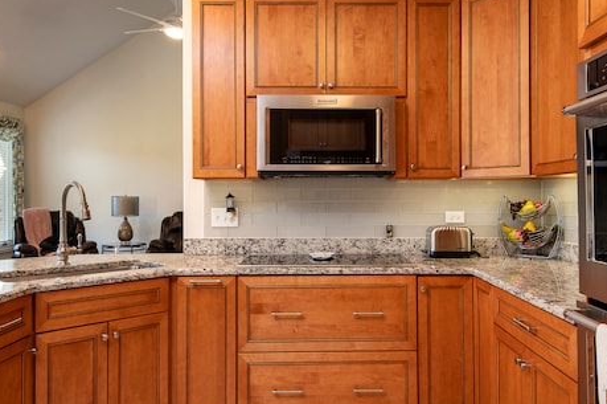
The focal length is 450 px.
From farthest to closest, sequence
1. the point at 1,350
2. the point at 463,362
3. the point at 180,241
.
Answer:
the point at 180,241, the point at 463,362, the point at 1,350

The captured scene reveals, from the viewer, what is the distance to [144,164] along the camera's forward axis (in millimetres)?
7358

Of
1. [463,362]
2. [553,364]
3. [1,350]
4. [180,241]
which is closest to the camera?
[553,364]

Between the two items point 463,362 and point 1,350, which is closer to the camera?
point 1,350

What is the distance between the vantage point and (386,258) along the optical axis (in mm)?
2627

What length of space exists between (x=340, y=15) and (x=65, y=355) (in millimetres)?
2213

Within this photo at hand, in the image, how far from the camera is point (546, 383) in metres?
1.53

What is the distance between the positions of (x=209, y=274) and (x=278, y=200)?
2.44ft

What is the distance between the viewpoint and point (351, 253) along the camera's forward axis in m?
2.84

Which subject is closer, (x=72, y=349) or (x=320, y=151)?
(x=72, y=349)

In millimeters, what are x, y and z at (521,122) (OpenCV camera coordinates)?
(1179, -428, 2371)

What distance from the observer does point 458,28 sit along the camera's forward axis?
2.56 m

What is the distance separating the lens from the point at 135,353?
2246 mm

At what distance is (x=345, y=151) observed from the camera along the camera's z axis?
2.55 metres

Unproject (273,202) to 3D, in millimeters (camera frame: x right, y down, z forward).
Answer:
(-189, -1, 2910)

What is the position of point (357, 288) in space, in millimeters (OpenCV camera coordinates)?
(281, 438, 2319)

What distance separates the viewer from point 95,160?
7.47m

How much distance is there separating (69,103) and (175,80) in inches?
69.0

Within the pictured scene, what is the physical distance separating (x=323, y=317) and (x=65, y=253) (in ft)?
4.57

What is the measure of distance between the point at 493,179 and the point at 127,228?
18.3ft

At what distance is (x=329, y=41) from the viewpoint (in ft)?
8.53

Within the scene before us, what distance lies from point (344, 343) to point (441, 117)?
1.38 metres
